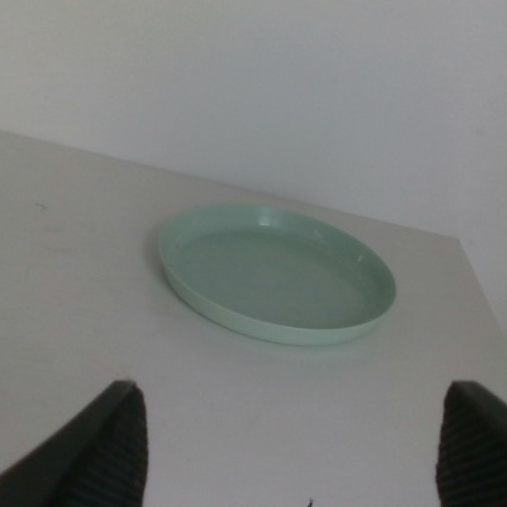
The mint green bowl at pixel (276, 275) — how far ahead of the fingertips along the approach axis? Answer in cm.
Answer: 37.1 centimetres
